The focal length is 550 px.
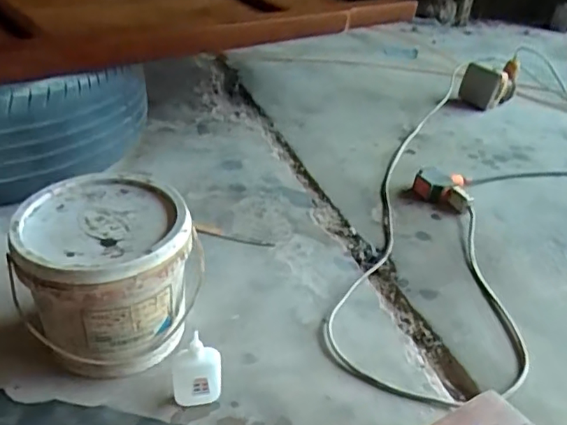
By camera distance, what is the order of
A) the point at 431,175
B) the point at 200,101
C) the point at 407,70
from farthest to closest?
the point at 407,70
the point at 200,101
the point at 431,175

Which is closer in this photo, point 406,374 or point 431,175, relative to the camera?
point 406,374

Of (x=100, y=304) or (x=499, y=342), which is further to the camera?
(x=499, y=342)

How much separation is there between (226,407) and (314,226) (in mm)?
385

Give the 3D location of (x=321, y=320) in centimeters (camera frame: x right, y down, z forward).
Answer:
(5.1, 14.6, 73.7)

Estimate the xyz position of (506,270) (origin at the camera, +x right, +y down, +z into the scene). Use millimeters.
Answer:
(349, 91, 855)

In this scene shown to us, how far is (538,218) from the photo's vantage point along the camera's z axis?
0.982 metres

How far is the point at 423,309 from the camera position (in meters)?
0.779

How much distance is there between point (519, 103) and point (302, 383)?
1101 millimetres

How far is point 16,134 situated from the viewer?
855 mm

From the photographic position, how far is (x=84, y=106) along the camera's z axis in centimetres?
90.5

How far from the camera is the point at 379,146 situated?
1162 mm

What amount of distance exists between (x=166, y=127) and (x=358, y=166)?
0.420m

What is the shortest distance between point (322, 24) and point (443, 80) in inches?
26.52

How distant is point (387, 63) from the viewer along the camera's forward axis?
1.640 meters

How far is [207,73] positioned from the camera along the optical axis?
1.436 m

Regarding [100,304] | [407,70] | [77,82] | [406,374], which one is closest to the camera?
[100,304]

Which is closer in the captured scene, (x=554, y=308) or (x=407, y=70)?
(x=554, y=308)

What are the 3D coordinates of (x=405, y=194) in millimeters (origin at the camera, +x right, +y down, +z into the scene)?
(223, -33, 1003)

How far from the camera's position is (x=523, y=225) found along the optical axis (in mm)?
964

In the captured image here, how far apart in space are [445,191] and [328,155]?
26.3 centimetres

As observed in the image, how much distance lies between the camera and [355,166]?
109.7cm

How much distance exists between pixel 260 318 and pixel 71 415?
259mm
